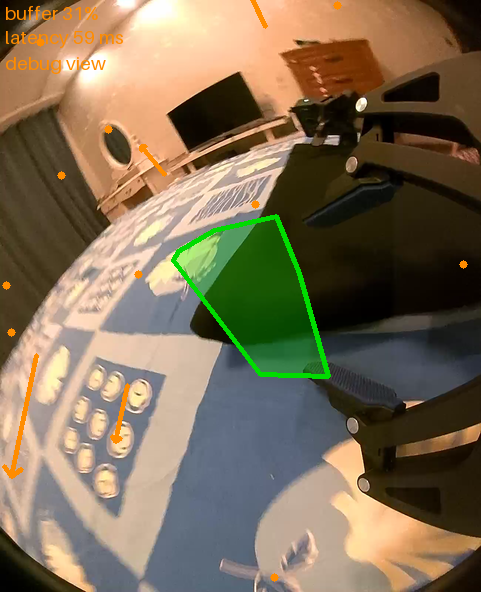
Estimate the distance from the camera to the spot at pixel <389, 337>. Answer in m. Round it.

~0.1 metres

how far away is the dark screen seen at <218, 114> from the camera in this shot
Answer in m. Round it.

~1.5 metres

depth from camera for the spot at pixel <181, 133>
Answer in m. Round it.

~1.8 metres

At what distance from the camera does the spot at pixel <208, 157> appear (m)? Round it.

~1.9 metres

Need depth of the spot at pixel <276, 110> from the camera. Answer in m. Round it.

~1.5 metres

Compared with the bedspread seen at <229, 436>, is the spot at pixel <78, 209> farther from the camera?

yes

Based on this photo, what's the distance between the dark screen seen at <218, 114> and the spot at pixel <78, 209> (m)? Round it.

~2.2 metres

